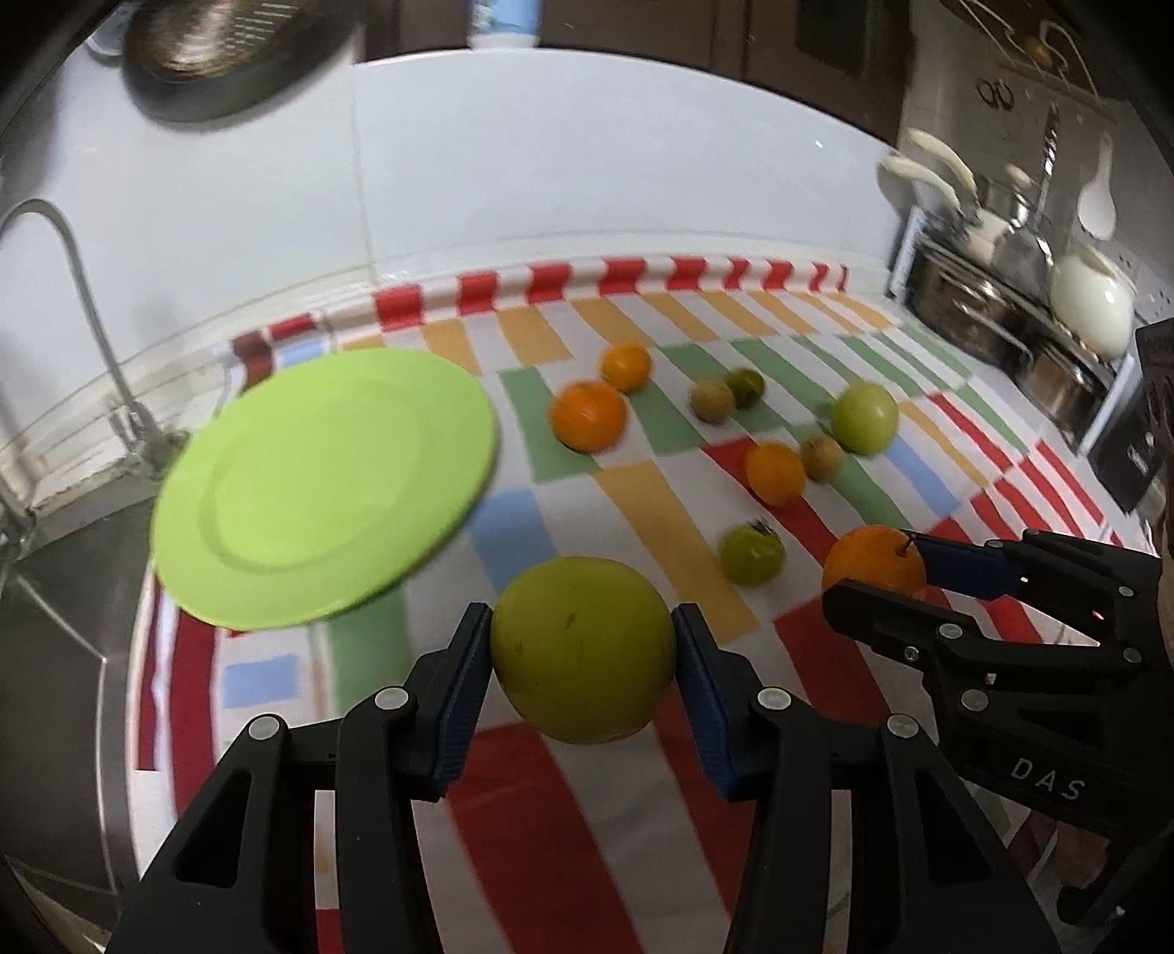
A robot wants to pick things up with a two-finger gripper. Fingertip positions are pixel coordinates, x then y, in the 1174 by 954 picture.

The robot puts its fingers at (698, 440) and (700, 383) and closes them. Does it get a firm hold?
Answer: Yes

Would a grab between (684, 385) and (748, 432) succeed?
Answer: Yes

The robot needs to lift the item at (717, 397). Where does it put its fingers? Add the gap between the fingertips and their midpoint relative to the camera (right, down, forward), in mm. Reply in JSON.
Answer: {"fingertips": [[681, 391], [742, 429]], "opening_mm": 49, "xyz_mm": [83, -57, 275]}

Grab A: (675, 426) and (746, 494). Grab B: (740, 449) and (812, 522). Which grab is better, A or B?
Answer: B

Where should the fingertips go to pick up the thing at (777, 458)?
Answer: [[724, 465], [815, 509]]

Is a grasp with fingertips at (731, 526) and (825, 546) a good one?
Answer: No

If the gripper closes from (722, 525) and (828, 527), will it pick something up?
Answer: No

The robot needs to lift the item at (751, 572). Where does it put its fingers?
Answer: [[693, 553], [798, 578]]

